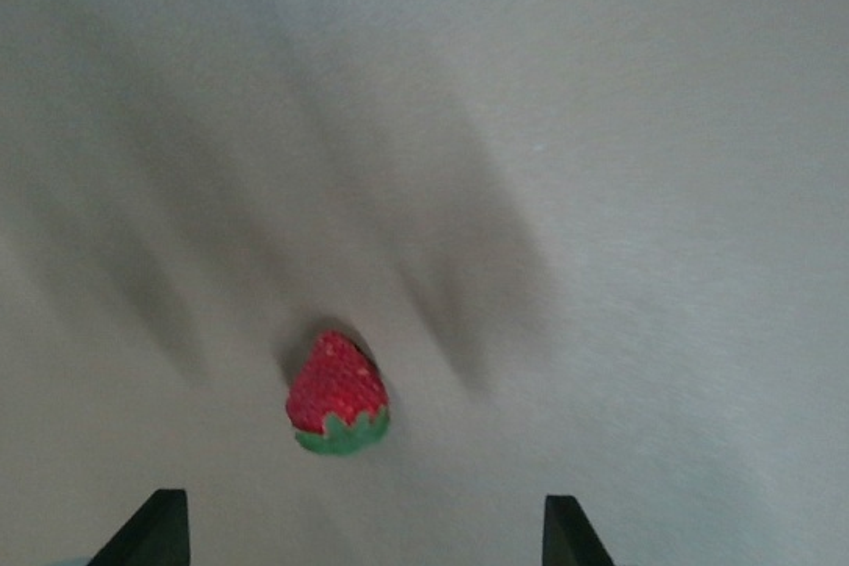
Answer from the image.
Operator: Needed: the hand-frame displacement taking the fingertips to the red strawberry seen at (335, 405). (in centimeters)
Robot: 1.1 centimetres left / 2.7 centimetres up / 2.7 centimetres forward
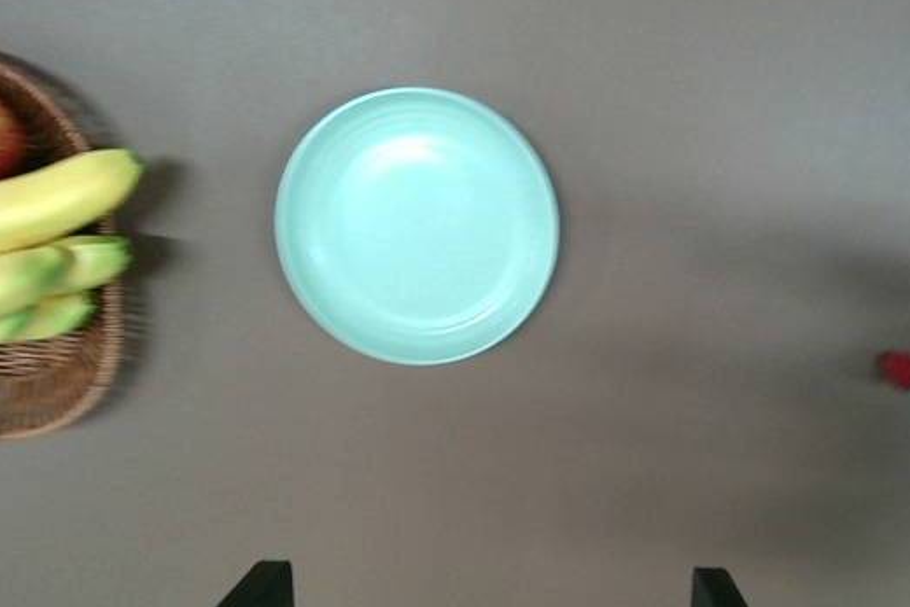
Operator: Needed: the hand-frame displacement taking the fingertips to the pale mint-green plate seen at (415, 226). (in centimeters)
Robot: 8.0 centimetres left / 12.3 centimetres up / 35.5 centimetres forward
